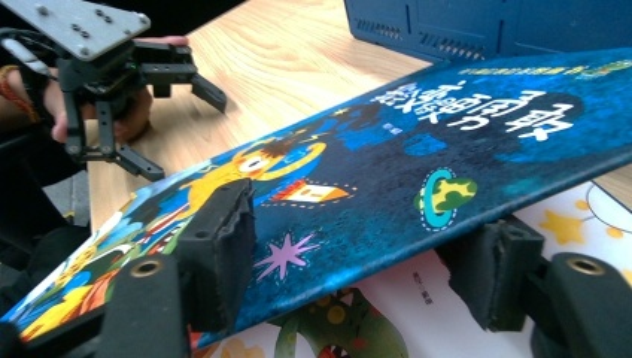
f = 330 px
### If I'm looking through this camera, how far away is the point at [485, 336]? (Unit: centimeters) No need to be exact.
14 centimeters

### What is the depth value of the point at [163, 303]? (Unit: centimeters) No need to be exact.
6 centimeters

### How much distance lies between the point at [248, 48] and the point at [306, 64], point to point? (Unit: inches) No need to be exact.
5 inches

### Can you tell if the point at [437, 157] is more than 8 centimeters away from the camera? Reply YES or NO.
YES

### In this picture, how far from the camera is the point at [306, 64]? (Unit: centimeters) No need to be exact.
35 centimeters

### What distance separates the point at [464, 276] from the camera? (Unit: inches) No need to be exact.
3 inches

